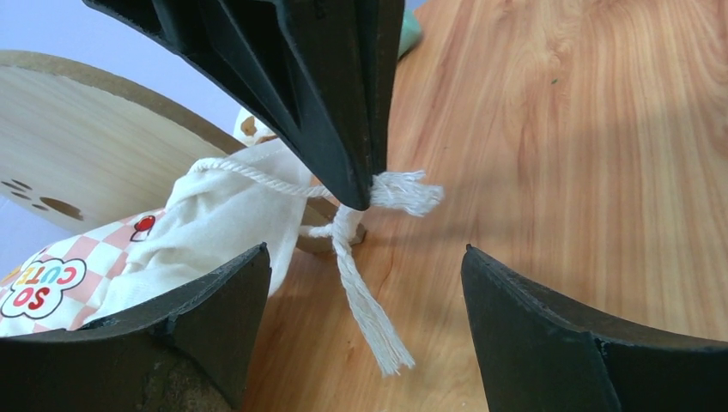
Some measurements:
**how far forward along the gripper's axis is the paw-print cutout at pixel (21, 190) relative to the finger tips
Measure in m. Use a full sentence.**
Looking down the gripper's axis, the fingertips are behind the paw-print cutout at pixel (21, 190) by 0.164m.

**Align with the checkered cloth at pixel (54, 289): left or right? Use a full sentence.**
The checkered cloth at pixel (54, 289) is positioned to the gripper's left.

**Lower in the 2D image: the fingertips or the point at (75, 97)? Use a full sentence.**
In the 2D image, the fingertips appear lower than the point at (75, 97).

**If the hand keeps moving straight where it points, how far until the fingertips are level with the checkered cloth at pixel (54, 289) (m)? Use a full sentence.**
Ignoring sideways offset, the checkered cloth at pixel (54, 289) is ahead of the fingertips along the tool axis by 0.006m.

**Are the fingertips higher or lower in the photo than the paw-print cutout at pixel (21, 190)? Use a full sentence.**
In the photo, the fingertips appear lower than the paw-print cutout at pixel (21, 190).

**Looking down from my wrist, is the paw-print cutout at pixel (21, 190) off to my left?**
yes

